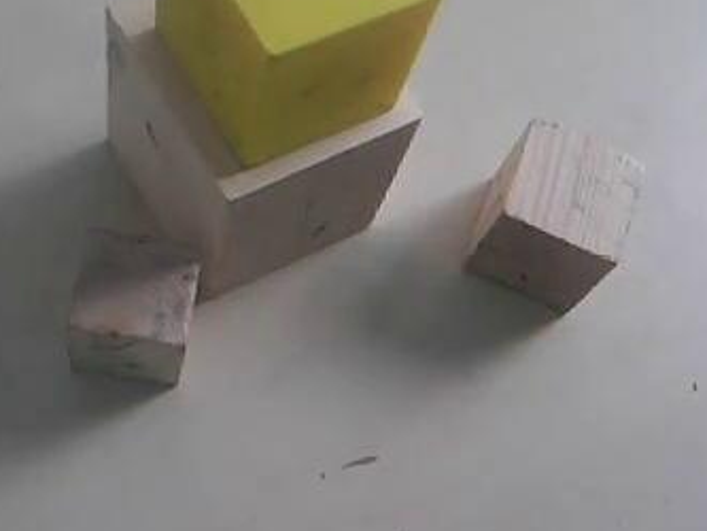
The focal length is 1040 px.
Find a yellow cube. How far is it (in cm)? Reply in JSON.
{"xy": [296, 3], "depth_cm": 29.1}
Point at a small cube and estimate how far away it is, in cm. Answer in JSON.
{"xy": [559, 204], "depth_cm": 39.7}
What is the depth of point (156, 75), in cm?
34.3
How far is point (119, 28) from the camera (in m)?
0.35
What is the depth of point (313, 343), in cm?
40.7
